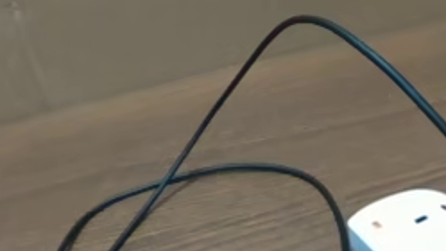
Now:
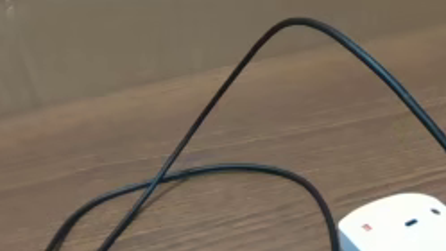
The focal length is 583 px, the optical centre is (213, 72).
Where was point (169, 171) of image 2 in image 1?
[178, 171]
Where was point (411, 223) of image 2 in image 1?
[421, 219]
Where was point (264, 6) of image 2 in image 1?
[269, 5]
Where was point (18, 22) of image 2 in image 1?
[25, 26]
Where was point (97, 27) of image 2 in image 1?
[104, 30]
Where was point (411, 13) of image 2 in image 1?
[417, 9]
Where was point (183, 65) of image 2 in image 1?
[190, 66]
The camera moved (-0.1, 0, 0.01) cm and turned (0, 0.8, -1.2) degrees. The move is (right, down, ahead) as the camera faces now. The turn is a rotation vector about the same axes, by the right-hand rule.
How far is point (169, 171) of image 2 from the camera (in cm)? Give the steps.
Match in image 1: (178, 171)
Lens distortion: small
With the camera's turn undone = (178, 171) rotated by (0, -0.8, 1.2) degrees = (168, 170)
Parallax in x = 168 - 169 = -1 px, too small to triangulate
Depth ≈ 47.8 cm
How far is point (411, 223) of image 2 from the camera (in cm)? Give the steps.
Match in image 1: (421, 219)
Lens distortion: small
With the camera's turn undone = (421, 219) rotated by (0, -0.8, 1.2) degrees = (409, 223)
Parallax in x = 409 - 411 = -2 px, too small to triangulate
Depth ≈ 33.1 cm
